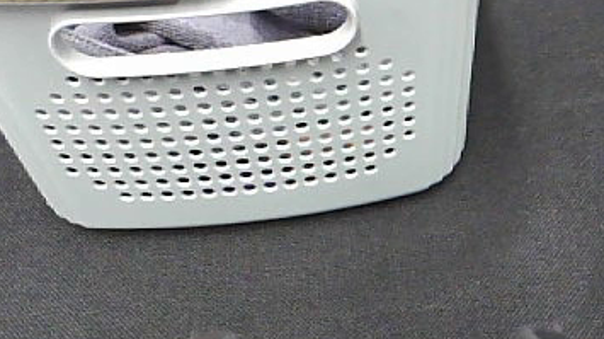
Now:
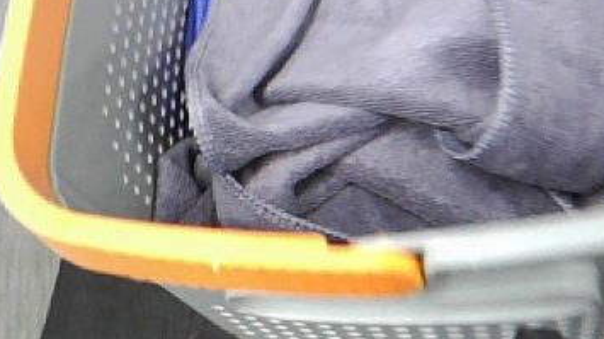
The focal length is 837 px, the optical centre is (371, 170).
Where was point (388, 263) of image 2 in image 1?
out of view
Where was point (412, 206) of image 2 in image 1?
hidden
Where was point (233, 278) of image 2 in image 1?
out of view
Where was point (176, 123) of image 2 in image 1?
hidden
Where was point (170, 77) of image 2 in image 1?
out of view
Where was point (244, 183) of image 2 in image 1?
hidden
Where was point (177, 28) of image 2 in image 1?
out of view
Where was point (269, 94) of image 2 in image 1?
out of view
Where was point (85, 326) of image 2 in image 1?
out of view
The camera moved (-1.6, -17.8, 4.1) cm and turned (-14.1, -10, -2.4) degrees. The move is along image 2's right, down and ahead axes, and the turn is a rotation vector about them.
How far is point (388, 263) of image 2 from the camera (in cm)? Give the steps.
Same point in image 1: out of view, so can't triangulate
Depth by eye ≈ 23.2 cm
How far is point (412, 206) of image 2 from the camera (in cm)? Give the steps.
Same point in image 1: hidden, so can't triangulate
Depth by eye ≈ 36.0 cm
